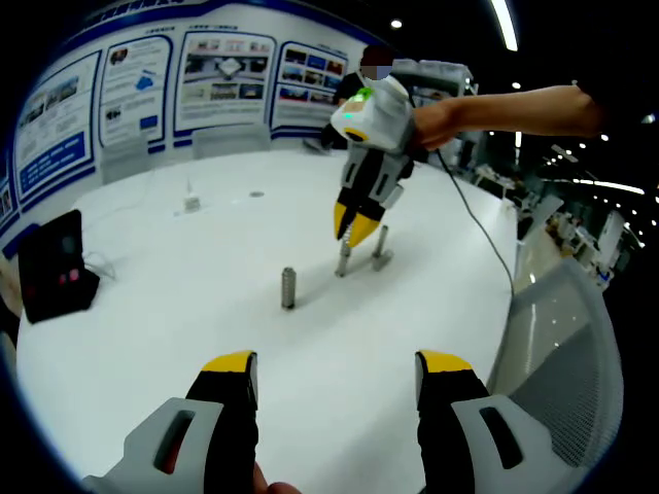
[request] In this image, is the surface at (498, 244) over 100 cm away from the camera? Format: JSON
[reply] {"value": false}
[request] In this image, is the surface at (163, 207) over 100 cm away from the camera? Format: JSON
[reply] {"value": false}
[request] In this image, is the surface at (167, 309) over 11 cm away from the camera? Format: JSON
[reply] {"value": true}
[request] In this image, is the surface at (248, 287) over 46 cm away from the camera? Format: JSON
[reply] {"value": false}
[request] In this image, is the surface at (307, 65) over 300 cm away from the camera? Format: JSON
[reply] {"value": false}
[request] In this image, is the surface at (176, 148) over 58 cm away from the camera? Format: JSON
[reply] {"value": true}
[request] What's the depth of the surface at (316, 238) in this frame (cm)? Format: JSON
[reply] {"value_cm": 38.7}
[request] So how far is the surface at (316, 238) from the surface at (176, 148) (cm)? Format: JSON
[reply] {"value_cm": 195.3}
